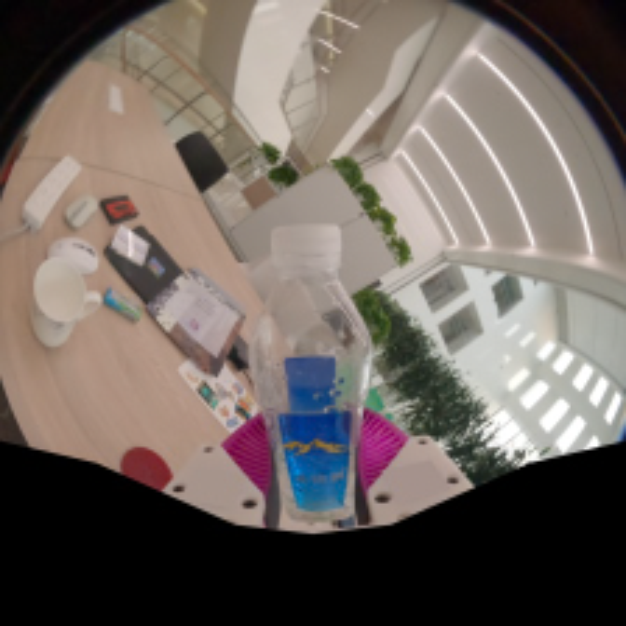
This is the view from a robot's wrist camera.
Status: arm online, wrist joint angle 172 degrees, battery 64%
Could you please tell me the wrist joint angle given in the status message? 172 degrees
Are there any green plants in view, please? Yes, there are.
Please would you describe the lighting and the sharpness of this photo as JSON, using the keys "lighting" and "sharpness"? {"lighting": "bright", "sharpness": "slightly soft"}
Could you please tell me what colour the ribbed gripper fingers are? Magenta pink
How long would a straight line from the dark chair near (202, 163) to the wooden table near (146, 381) be in metres? Just the number. 1.44
How far from the camera would you say the wooden table near (146, 381) is in metres? Just the number. 0.32
